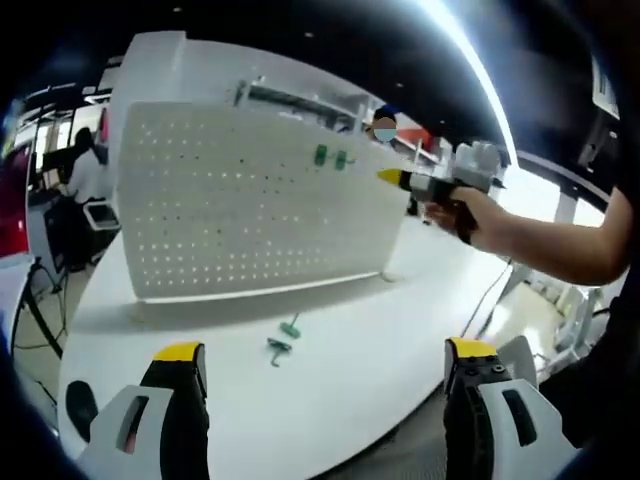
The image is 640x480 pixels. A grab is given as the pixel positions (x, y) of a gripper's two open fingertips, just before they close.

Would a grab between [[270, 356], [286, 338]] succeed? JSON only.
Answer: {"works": true}

